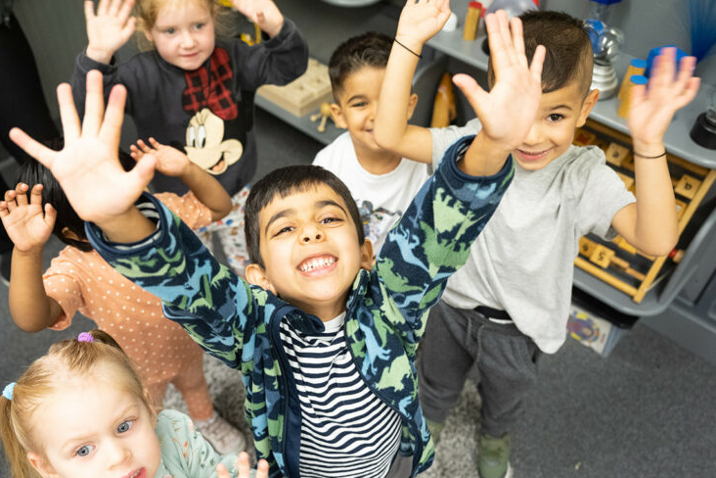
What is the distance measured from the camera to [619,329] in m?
1.86

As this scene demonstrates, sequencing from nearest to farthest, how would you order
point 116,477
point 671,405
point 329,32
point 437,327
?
point 116,477 < point 437,327 < point 671,405 < point 329,32

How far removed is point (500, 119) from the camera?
26.7 inches

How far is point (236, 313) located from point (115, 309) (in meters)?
0.50

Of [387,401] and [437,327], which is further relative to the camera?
[437,327]

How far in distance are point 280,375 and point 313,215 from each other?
240mm

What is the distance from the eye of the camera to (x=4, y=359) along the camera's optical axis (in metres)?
1.78

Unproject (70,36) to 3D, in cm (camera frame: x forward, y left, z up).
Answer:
(216, 99, 69)

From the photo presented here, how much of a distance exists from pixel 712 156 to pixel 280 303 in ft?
3.59

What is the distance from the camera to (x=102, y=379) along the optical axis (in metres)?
0.79

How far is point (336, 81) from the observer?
1307 mm

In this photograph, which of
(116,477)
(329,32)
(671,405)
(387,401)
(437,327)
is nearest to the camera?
(116,477)

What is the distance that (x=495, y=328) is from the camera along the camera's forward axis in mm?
1305

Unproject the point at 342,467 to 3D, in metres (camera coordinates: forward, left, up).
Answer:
(1.04, 0.03, -0.38)

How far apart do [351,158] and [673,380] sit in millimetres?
1222

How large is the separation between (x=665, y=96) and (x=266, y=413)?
0.72 meters

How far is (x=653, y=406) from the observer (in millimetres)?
1790

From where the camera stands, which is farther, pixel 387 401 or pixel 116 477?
pixel 387 401

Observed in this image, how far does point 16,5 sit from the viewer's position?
197 cm

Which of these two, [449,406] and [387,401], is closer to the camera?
[387,401]

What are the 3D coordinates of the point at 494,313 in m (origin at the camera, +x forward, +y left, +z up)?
(1.29, -0.28, -0.15)

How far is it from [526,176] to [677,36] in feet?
2.55

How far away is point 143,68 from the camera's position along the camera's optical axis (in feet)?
4.62
